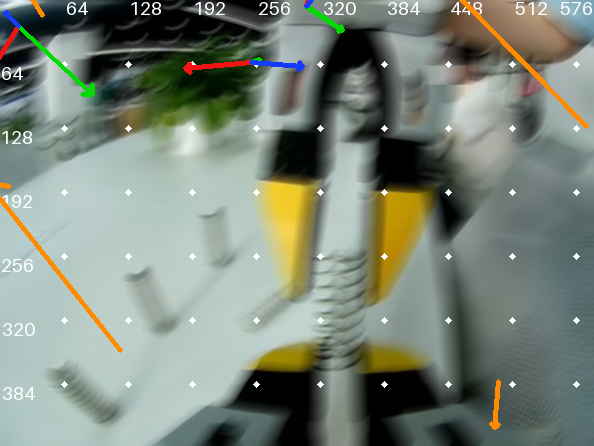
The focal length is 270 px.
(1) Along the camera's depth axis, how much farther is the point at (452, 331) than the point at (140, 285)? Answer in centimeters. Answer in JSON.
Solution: {"estimate_cm": 4.1}
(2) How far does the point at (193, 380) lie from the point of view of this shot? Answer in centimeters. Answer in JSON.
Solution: {"estimate_cm": 16.3}
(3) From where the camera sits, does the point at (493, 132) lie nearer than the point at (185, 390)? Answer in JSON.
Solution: {"estimate": false}
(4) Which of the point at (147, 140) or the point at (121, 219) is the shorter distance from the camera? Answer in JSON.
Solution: {"estimate": "point at (121, 219)"}
